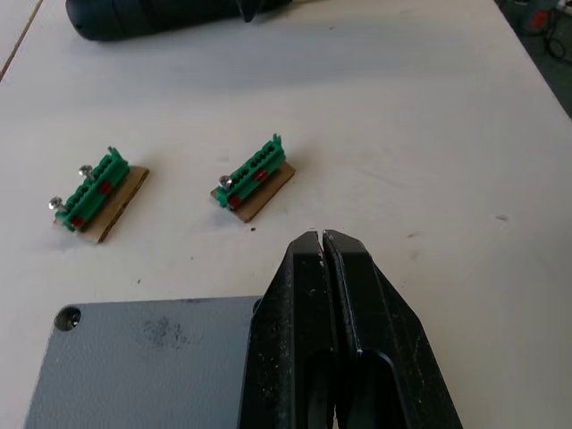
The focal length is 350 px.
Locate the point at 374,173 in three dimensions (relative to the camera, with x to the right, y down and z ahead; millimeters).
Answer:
(50, -23, 201)

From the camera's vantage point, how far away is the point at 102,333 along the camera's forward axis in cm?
10.7

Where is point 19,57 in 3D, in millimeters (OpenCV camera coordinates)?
(-201, -118, 261)

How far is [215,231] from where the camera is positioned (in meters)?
0.19

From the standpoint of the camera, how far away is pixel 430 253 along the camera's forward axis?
0.17m

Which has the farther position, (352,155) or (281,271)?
(352,155)

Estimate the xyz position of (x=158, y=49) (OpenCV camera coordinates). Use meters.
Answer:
(-0.096, -0.123, 0.261)

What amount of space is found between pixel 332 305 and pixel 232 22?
27.3 centimetres

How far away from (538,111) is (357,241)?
0.706 feet

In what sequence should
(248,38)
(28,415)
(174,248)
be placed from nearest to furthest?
(28,415), (174,248), (248,38)

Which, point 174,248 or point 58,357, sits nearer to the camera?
point 58,357

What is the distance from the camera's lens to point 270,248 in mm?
180

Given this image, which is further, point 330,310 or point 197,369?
point 197,369

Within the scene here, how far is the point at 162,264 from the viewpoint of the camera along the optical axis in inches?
6.99

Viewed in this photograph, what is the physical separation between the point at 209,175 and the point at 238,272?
0.06 m

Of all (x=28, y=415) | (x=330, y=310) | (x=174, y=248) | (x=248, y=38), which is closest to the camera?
(x=330, y=310)

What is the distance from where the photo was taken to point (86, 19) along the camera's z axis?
249 mm

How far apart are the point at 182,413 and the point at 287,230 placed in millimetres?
105

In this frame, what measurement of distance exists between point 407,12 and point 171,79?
0.638 ft

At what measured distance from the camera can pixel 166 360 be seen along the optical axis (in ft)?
0.34

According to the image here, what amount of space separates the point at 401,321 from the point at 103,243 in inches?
6.60

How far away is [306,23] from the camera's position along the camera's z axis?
27.4 cm

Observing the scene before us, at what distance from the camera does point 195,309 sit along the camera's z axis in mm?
110
